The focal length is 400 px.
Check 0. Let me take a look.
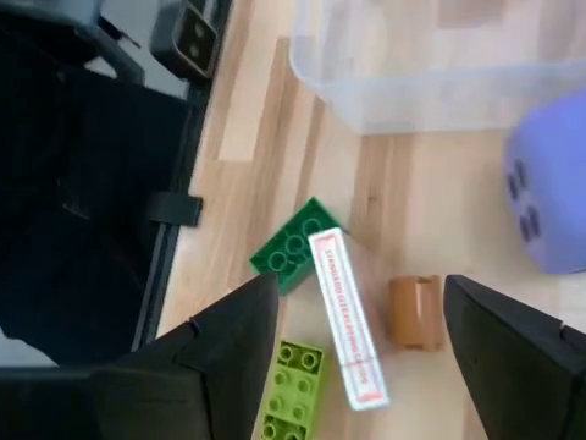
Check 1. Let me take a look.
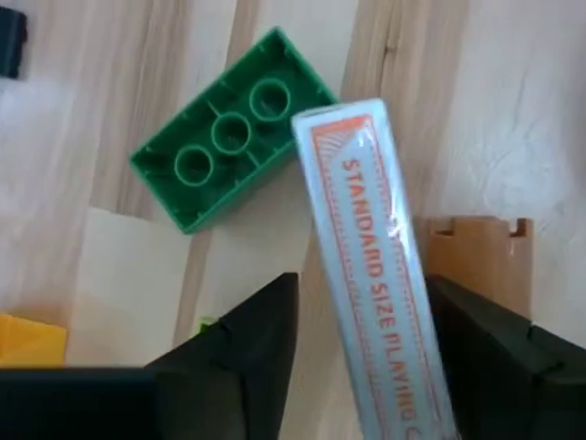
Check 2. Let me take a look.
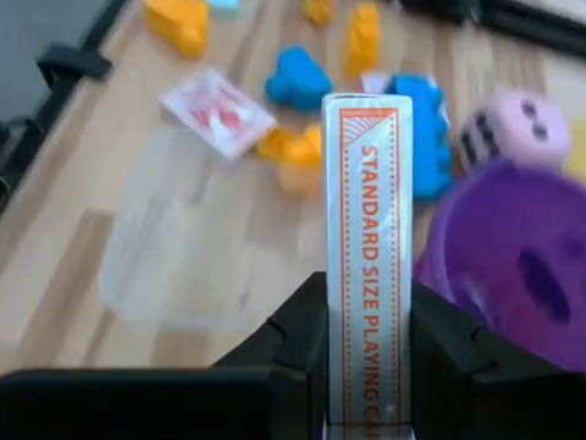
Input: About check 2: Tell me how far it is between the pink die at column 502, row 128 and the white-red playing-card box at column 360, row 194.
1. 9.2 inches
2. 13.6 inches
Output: 2
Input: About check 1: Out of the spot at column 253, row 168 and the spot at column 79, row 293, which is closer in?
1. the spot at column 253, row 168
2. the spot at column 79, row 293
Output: 1
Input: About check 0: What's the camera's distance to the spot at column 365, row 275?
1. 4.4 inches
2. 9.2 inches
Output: 2
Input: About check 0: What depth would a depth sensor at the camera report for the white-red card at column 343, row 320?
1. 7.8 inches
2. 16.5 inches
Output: 1
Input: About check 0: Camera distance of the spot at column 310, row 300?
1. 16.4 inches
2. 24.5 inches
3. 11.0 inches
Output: 3
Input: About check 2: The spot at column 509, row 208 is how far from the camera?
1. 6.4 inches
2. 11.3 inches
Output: 2
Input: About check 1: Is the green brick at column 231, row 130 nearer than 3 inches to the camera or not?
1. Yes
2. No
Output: 2
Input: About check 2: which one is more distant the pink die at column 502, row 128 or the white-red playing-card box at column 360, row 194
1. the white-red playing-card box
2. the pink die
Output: 2
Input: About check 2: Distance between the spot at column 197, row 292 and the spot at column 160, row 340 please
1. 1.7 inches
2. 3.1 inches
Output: 1
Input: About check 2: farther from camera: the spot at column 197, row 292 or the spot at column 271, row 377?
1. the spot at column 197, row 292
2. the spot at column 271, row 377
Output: 1
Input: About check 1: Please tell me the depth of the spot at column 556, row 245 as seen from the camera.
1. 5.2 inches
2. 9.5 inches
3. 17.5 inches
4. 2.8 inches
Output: 1
